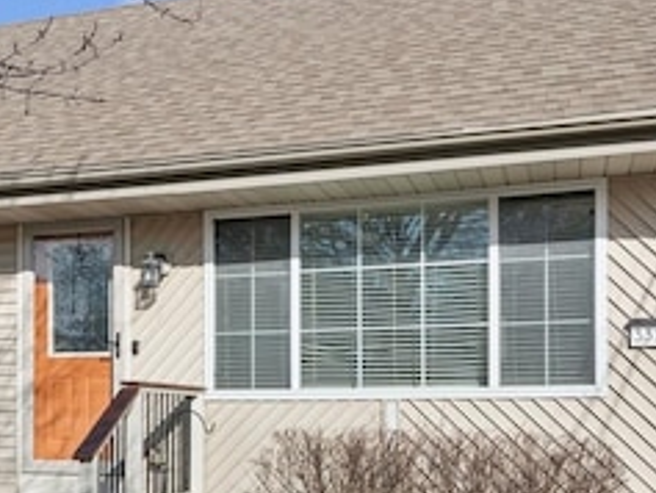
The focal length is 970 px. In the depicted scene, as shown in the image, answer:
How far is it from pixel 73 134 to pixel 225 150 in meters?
1.82

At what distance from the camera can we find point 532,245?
6.97m

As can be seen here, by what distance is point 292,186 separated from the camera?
23.1ft

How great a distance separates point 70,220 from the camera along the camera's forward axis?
26.9ft

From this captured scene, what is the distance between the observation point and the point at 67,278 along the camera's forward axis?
8.27m

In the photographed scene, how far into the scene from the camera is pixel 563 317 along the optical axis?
6.84 metres

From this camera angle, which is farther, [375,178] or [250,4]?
[250,4]

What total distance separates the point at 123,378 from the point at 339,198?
7.63ft

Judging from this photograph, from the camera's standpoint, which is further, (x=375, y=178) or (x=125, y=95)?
(x=125, y=95)

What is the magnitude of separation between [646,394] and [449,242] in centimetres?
173

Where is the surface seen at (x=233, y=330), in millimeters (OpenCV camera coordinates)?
(-751, 671, 7587)

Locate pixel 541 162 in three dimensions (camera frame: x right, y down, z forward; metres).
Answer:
(1.38, -0.54, 6.49)

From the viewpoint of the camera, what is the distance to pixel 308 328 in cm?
739

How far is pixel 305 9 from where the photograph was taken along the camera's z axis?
1024 cm

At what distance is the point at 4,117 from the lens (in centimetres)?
917

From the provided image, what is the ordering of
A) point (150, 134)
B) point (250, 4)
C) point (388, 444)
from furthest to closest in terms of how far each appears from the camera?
point (250, 4), point (150, 134), point (388, 444)

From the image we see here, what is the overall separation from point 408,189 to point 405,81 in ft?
3.44

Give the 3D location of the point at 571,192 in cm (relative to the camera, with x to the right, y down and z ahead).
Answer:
(170, -36, 696)

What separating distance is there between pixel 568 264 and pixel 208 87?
363 cm

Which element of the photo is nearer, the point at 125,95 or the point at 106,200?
the point at 106,200

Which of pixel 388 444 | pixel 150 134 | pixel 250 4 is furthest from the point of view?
pixel 250 4

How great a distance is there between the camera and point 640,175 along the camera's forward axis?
22.3ft

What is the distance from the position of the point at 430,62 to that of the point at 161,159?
235 centimetres
